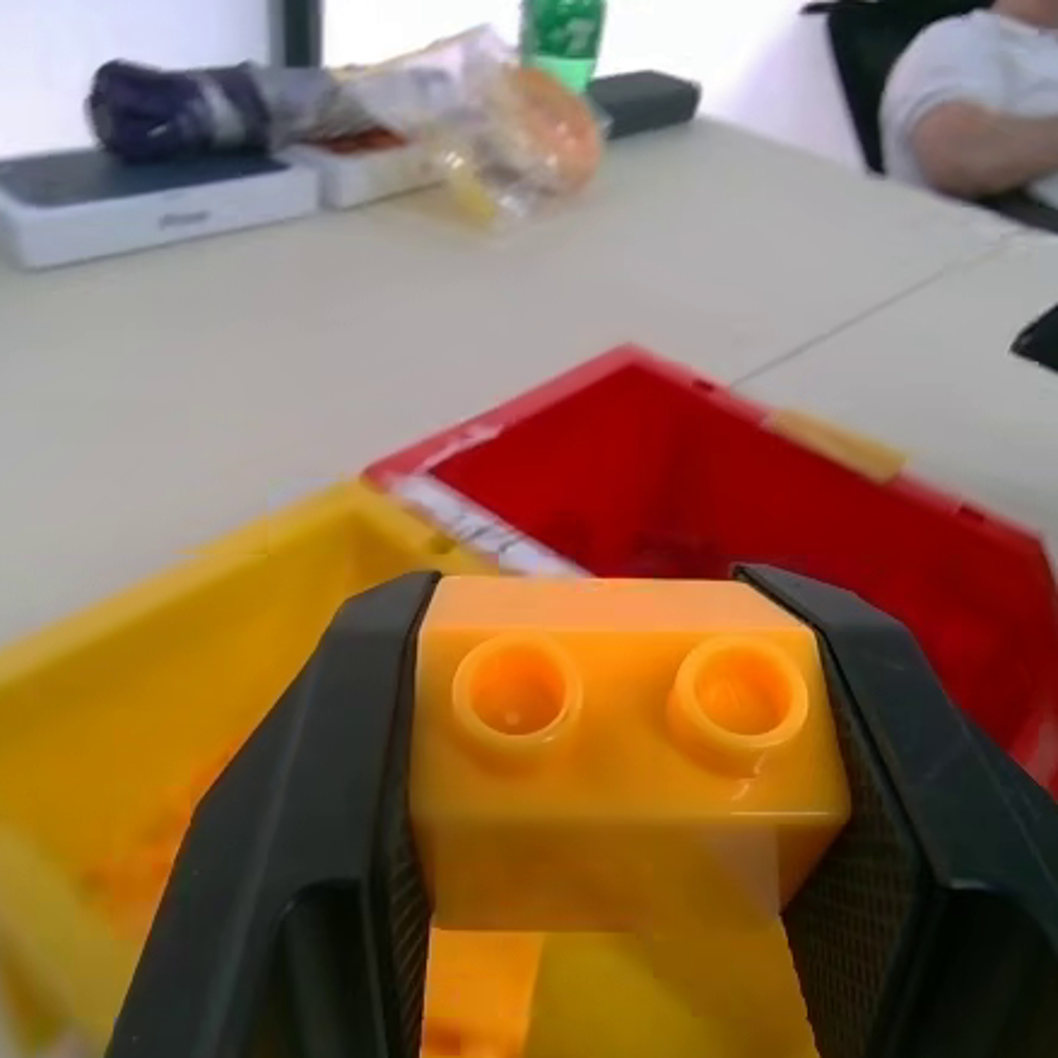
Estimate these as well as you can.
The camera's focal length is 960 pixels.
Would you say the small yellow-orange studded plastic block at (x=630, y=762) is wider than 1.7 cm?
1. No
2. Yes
2
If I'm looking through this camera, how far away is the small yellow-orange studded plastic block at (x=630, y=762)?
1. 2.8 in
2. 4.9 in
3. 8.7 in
1
